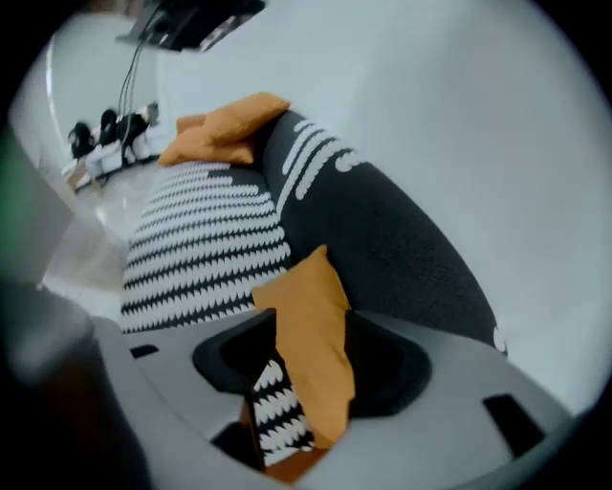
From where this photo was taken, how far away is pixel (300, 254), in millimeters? 393 millimeters
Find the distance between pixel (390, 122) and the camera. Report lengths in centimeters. 21.9 centimeters
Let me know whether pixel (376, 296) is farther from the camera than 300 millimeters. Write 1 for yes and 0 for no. 0
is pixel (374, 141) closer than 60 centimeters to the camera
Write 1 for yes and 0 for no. 1
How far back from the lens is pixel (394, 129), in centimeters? 21.8 centimeters
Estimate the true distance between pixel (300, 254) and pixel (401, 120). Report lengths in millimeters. 383 millimeters
